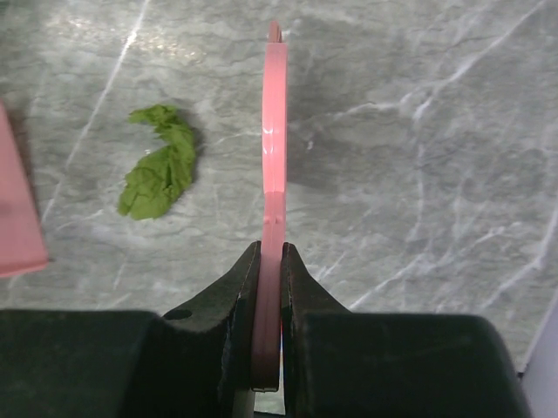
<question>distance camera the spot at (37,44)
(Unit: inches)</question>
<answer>~10in</answer>
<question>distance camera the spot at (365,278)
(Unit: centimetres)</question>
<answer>~31cm</answer>
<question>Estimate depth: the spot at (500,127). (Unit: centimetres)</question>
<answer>~28cm</answer>
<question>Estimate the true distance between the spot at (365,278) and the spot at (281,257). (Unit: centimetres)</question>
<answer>~21cm</answer>
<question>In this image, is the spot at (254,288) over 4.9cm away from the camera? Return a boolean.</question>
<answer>True</answer>
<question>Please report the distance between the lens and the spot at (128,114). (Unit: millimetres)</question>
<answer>~265mm</answer>
